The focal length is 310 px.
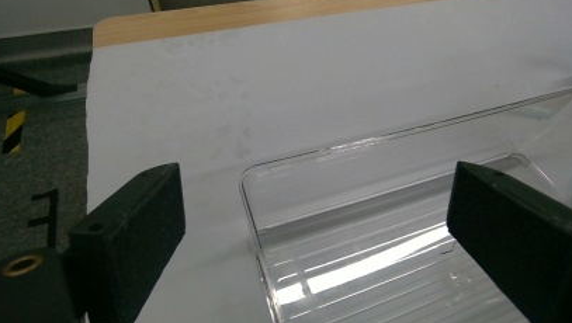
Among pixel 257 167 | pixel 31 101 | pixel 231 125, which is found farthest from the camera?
pixel 31 101

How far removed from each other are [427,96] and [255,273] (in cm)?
24.4

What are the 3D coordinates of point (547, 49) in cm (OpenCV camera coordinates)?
(32.1, -13.8, 37.5)

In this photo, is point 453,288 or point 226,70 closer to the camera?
point 453,288

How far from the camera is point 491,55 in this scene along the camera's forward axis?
36.1 cm

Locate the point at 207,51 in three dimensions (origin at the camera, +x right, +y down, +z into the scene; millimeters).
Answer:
(-87, -121, 333)

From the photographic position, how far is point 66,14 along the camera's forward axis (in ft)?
3.670

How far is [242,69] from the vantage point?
1.044 ft

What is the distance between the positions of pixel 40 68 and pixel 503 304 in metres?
1.534

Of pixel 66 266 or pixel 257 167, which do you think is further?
pixel 257 167

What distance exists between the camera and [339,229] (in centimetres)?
22.1

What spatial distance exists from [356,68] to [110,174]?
0.260 metres

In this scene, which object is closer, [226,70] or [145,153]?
[145,153]

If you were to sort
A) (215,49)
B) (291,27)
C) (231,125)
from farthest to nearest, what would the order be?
(291,27) → (215,49) → (231,125)

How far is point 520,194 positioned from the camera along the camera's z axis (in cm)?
7.4

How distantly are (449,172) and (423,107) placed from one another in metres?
0.077

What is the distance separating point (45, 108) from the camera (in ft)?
3.474

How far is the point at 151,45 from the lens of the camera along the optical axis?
1.088ft

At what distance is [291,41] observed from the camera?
0.353 metres

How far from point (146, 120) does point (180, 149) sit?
0.048m

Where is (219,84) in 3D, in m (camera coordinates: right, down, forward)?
(-0.066, -0.077, 0.303)

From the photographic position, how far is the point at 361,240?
8.55 inches

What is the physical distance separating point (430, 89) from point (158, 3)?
1.336 meters
